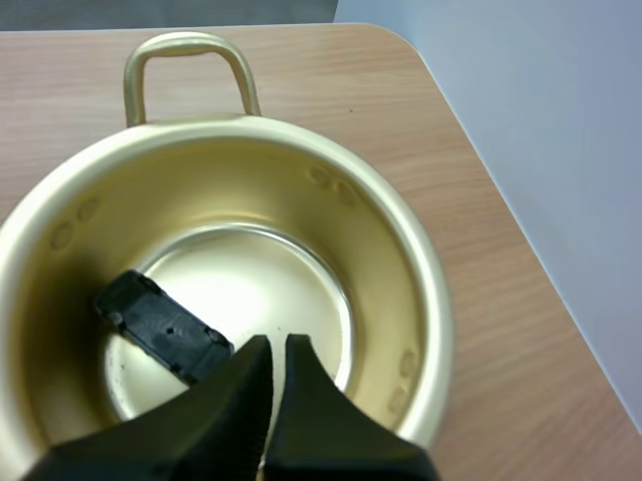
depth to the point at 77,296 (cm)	15.7
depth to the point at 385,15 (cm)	35.2
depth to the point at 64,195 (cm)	13.7
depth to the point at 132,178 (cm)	15.7
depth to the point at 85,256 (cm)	15.8
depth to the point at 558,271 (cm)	25.3
